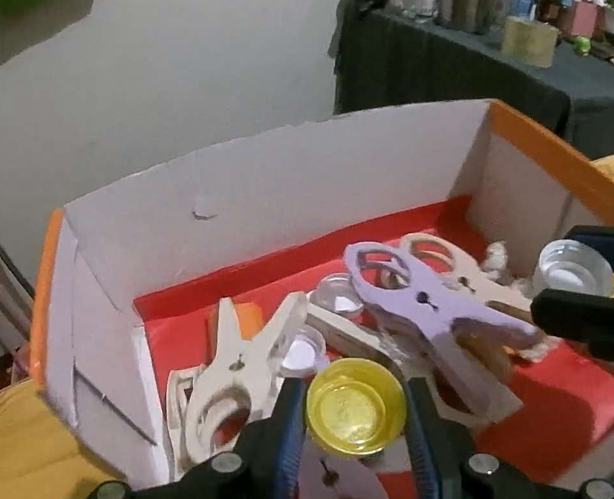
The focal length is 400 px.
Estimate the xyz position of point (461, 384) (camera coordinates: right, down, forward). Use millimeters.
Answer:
(72, 63, 168)

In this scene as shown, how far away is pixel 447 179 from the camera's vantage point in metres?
0.270

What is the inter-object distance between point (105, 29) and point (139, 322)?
79.0 cm

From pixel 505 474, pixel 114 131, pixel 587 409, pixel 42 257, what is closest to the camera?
pixel 505 474

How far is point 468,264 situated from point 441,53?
1.961 feet

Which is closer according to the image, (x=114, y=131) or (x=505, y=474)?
(x=505, y=474)

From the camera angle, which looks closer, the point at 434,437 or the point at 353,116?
the point at 434,437

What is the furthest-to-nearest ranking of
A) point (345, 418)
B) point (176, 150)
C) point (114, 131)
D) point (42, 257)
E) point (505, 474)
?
point (176, 150)
point (114, 131)
point (42, 257)
point (345, 418)
point (505, 474)

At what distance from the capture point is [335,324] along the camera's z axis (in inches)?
8.51

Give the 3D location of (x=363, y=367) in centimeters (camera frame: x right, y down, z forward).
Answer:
(1.7, 3.7, 11.7)

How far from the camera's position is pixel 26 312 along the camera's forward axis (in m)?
1.005

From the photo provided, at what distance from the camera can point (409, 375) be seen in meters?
0.188

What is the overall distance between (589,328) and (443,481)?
0.069m

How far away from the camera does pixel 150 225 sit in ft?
0.688

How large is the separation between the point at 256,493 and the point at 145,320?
0.200 metres

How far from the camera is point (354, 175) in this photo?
0.244 m

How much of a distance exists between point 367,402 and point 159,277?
166mm

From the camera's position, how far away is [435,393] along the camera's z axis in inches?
6.99

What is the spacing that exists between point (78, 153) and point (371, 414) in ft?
3.265

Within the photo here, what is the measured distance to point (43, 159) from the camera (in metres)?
0.806

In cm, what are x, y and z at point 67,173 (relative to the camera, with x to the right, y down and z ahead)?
(-61.5, -20.6, 86.7)

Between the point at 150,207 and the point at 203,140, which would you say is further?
the point at 203,140

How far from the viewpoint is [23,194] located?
32.43 inches
